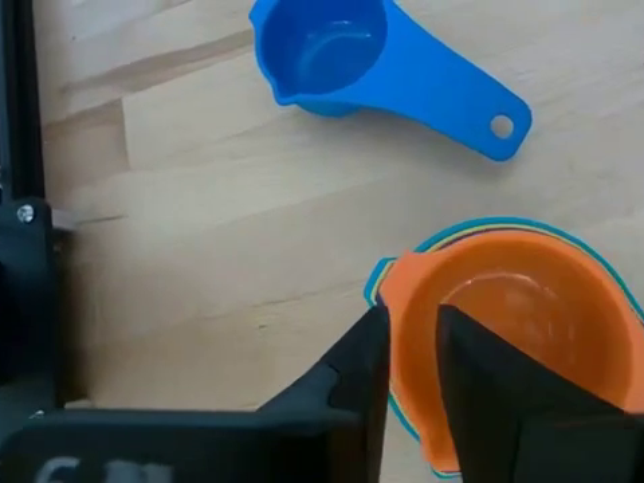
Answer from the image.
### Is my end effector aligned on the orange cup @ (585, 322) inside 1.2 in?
no

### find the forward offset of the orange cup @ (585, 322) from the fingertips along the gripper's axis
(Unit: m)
0.019 m along the approach axis.

